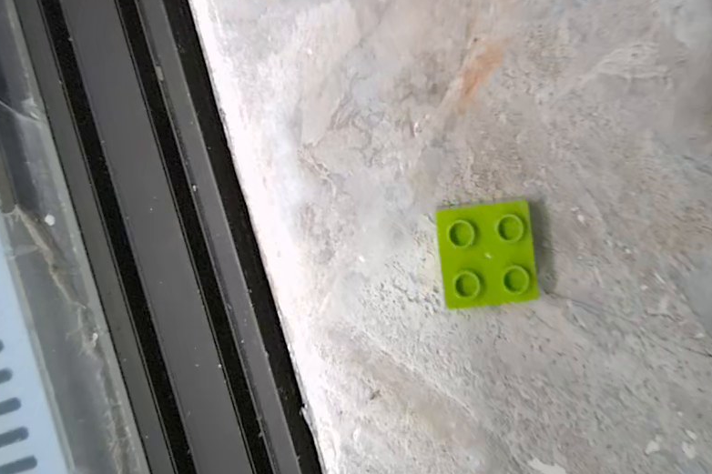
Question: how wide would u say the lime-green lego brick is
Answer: 1.3 in

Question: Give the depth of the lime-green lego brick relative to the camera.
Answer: 8.4 in

